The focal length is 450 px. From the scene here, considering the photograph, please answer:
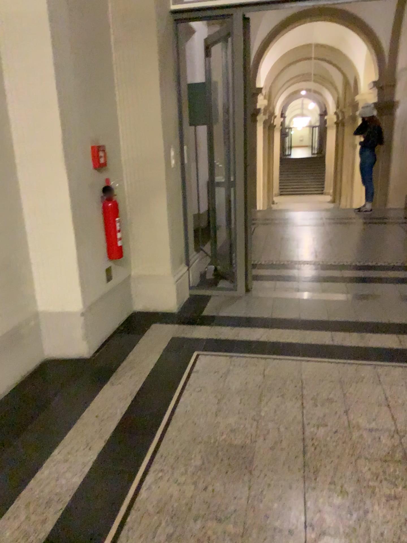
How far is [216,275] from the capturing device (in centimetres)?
427

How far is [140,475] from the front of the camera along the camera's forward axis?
174cm

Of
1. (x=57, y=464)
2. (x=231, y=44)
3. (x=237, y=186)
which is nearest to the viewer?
(x=57, y=464)

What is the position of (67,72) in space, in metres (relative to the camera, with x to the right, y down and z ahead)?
(-0.73, -1.05, 2.43)

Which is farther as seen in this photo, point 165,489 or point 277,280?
point 277,280

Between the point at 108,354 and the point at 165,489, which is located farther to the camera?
the point at 108,354

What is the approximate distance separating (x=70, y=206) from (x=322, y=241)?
3188 millimetres

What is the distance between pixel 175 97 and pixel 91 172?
1.03 m

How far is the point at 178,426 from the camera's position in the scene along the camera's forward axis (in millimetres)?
2047

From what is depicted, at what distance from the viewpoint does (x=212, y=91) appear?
436cm

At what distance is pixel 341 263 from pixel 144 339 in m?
2.39

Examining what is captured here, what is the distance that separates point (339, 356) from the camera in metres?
2.64

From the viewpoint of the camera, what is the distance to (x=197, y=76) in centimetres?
416

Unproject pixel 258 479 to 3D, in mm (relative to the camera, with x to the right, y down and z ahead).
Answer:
(212, 810, 1697)

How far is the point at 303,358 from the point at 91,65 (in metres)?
2.18

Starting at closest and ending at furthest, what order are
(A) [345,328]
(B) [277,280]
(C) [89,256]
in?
(C) [89,256], (A) [345,328], (B) [277,280]

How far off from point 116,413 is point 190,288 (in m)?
1.93

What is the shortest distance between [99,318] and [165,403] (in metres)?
0.92

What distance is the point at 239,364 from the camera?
8.48ft

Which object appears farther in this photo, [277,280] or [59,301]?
[277,280]

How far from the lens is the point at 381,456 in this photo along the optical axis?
181cm

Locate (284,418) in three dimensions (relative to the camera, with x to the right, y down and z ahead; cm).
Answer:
(38, 71, 208)

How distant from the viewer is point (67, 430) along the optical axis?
2029mm
